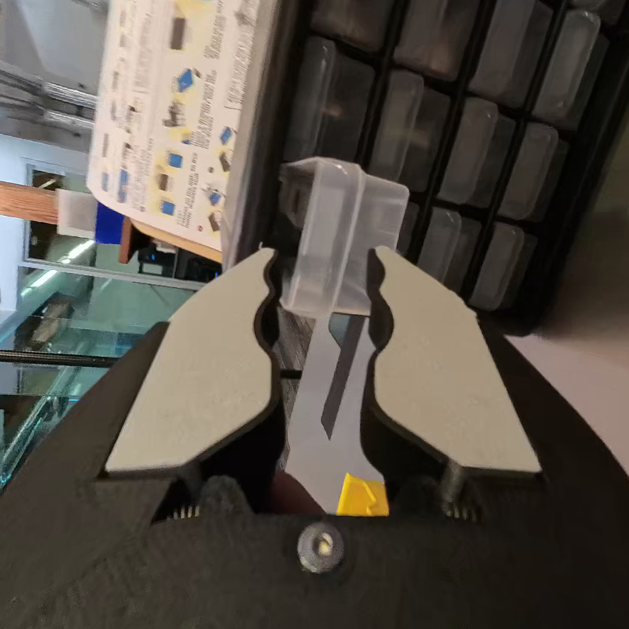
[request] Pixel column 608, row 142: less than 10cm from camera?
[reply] no
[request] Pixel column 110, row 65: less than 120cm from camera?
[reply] yes
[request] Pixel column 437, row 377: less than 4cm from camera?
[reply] no
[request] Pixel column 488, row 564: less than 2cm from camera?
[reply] no
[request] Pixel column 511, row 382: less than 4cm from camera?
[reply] no
